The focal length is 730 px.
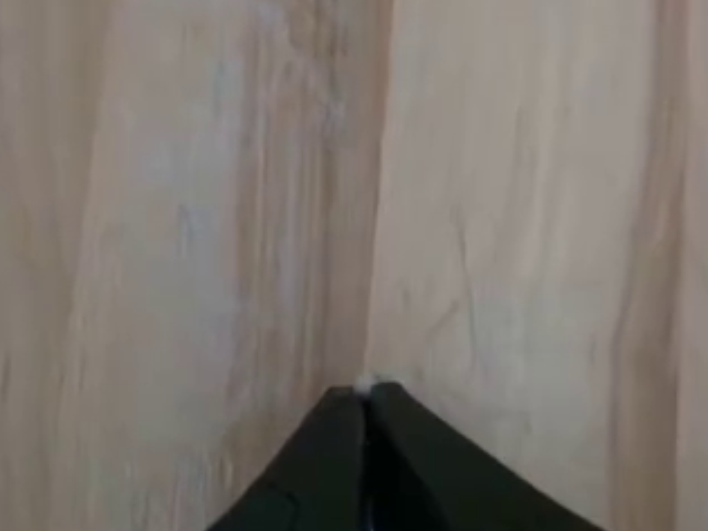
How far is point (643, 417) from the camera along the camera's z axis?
11.4cm

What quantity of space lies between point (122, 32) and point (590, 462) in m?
0.101

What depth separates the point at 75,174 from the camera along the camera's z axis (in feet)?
0.384

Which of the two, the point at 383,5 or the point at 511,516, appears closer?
the point at 511,516

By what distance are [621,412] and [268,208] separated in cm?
6.3

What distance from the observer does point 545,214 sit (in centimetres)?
11.8

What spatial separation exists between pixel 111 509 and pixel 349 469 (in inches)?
2.07

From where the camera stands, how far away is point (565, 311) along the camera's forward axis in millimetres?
116

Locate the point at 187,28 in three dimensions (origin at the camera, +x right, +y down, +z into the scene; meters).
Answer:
(-0.028, -0.039, 0.121)

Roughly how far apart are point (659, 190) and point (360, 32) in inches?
2.10

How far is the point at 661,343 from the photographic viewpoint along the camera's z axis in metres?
0.116

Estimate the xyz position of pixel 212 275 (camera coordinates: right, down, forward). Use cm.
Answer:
(-2.3, 0.2, 11.6)

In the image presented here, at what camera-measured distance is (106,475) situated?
111 mm

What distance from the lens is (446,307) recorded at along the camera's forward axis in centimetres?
11.6

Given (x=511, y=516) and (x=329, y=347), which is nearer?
(x=511, y=516)

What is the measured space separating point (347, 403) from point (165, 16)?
2.79 inches

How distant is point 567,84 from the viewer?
4.77 inches

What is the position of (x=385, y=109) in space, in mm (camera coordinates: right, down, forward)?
(5, -25, 120)

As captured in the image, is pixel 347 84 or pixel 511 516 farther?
pixel 347 84

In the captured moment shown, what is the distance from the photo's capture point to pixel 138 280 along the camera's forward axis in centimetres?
11.5
